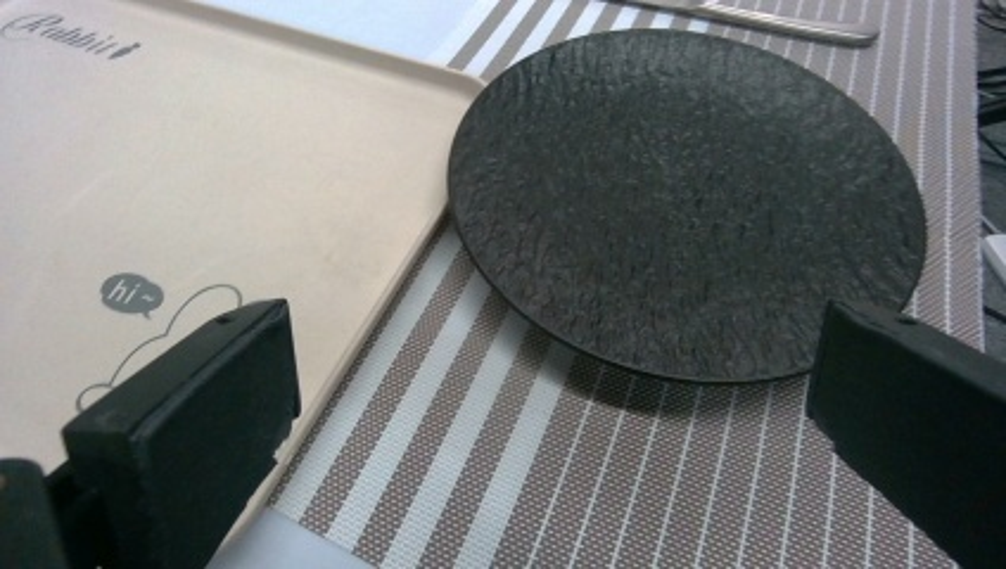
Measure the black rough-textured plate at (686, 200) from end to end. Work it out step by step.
Real size ≈ 20.4 cm
Endpoints: (451, 206), (921, 206)
Size in the image = 921 − 451 = 470 px
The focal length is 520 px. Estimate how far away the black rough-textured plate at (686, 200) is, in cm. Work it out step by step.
Depth = focal length × real size ÷ size in the image = 520 × 20.4 ÷ 470 = 22.6 cm
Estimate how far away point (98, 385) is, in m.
0.21
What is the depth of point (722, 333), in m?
0.20
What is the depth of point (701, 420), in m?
0.20
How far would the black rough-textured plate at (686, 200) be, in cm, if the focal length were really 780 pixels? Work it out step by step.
Depth = focal length × real size ÷ size in the image = 780 × 20.4 ÷ 470 = 33.9 cm
